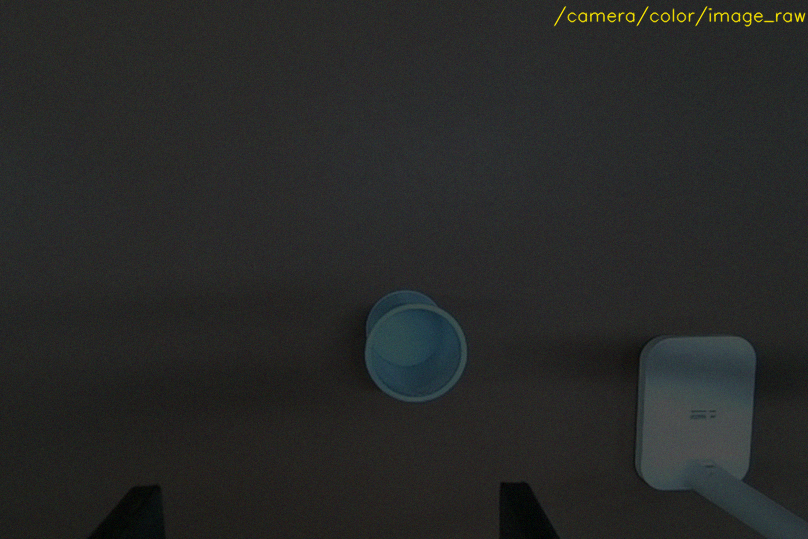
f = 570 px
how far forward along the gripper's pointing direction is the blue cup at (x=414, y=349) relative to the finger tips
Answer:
about 41.8 centimetres
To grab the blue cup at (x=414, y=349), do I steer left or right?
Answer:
right
